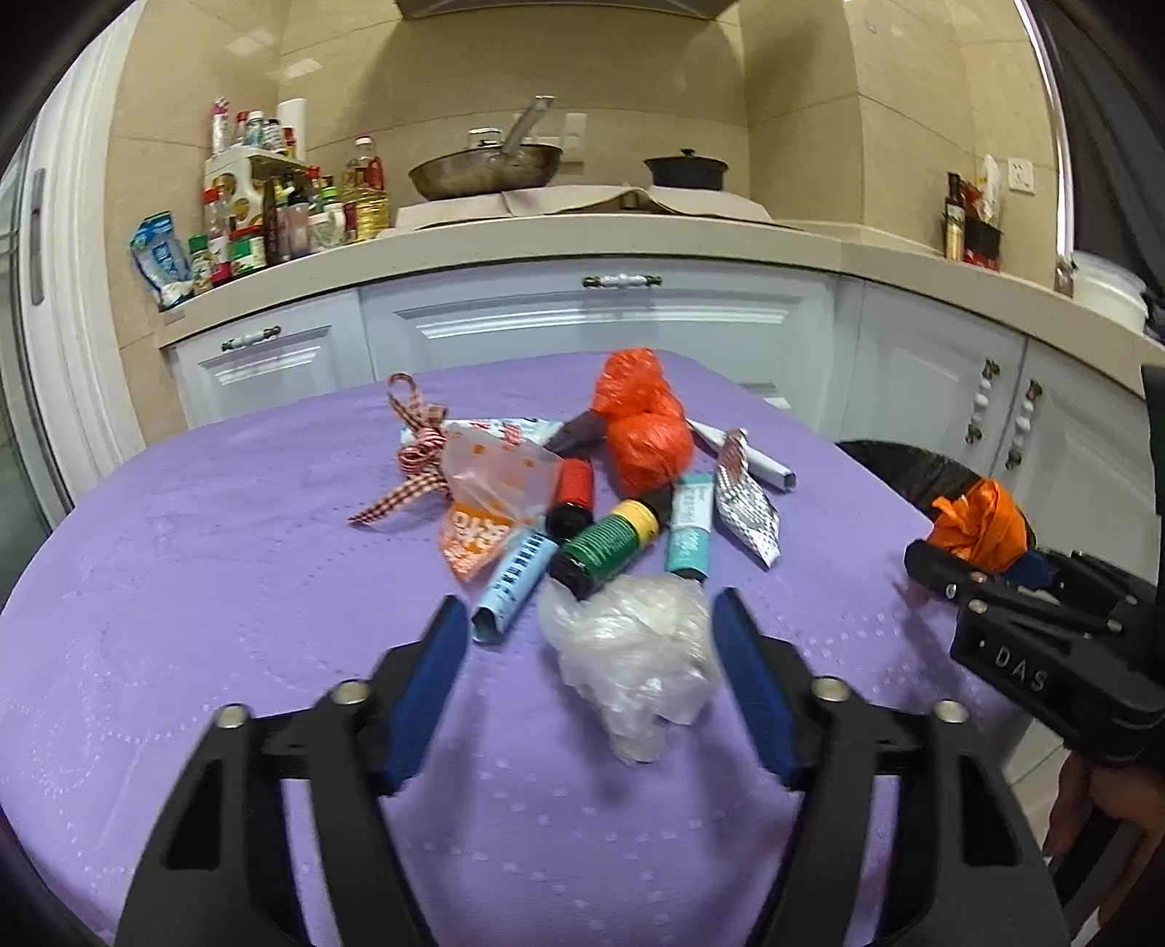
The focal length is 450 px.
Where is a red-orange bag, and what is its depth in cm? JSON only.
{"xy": [649, 438], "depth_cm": 22.3}
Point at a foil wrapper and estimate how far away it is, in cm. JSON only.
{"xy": [746, 508], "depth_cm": 21.5}
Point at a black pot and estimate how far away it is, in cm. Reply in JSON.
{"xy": [685, 169], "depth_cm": 73.9}
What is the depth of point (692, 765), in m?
0.12
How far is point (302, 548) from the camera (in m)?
0.21
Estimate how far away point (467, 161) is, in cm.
62.0
